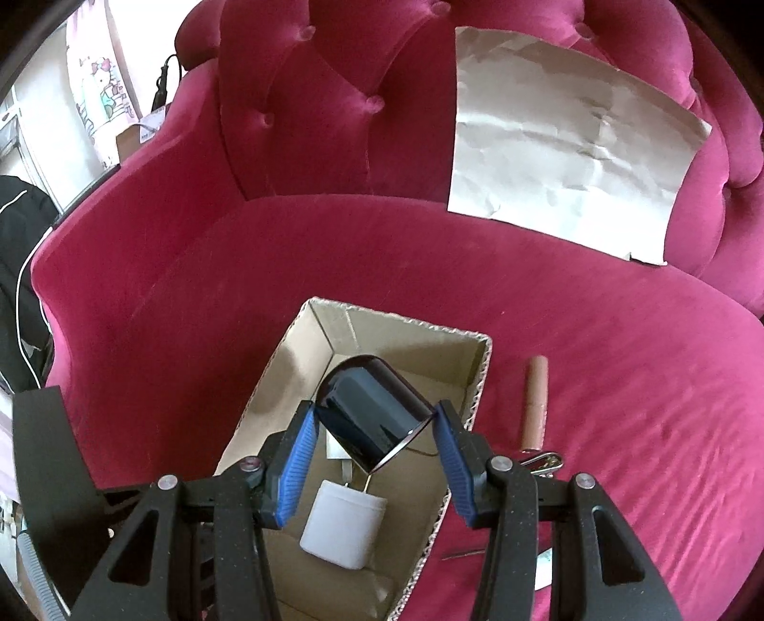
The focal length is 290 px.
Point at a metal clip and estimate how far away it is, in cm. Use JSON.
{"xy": [542, 464], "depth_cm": 16.5}
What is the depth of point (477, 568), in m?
0.139
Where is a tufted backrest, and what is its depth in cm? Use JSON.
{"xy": [311, 96], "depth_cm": 30.5}
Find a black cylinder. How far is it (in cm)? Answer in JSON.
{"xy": [370, 416], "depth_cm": 9.9}
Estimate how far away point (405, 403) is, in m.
0.101
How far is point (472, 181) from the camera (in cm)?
30.5
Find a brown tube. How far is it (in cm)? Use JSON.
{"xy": [535, 406], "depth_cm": 18.1}
